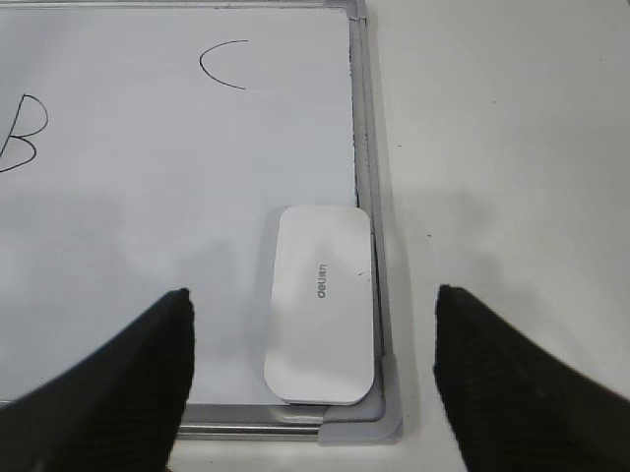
The straight-line distance between the blackboard located at x=147, y=197 and the eraser located at x=320, y=305 is 17.0 centimetres.
The width of the eraser is 6.0 centimetres.
From the lens, the blackboard is about 36.7 centimetres away.
